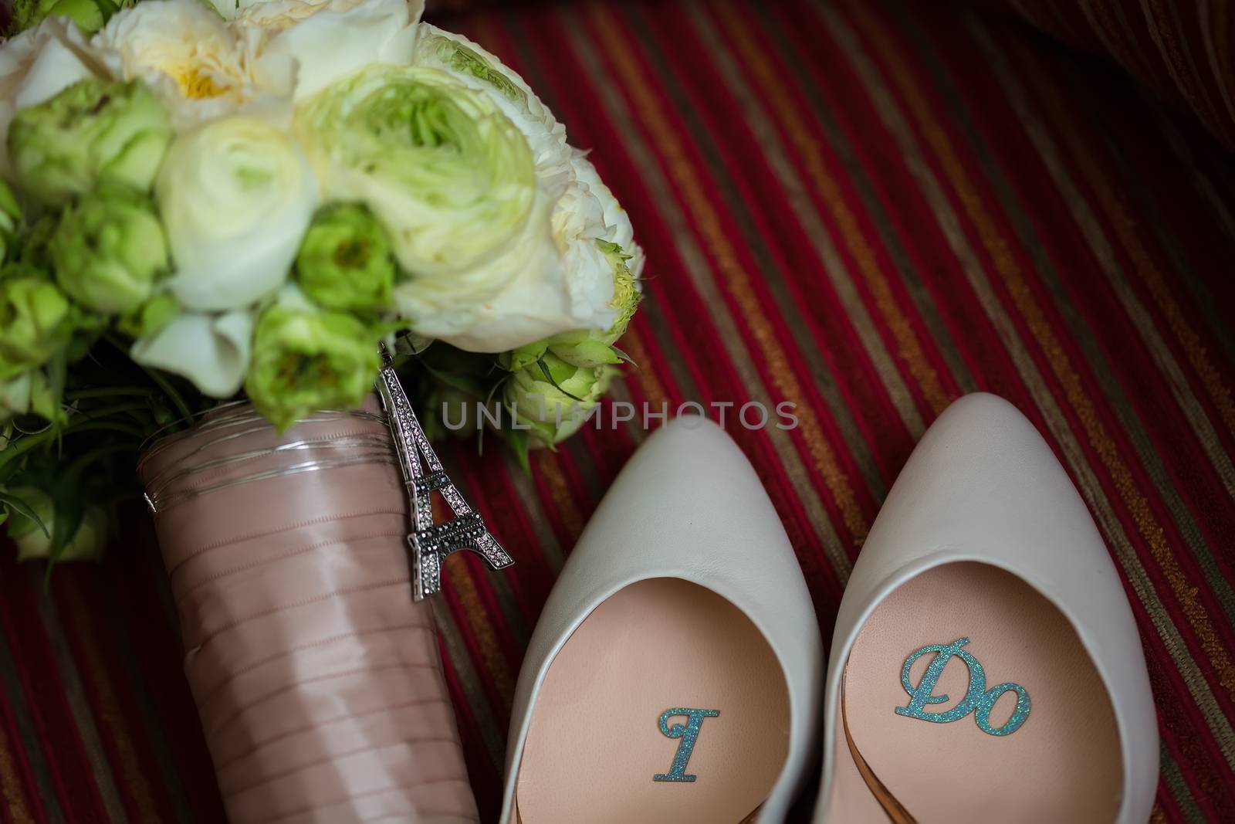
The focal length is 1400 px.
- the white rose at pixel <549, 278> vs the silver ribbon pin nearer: The white rose.
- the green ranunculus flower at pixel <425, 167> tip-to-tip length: 5 centimeters.
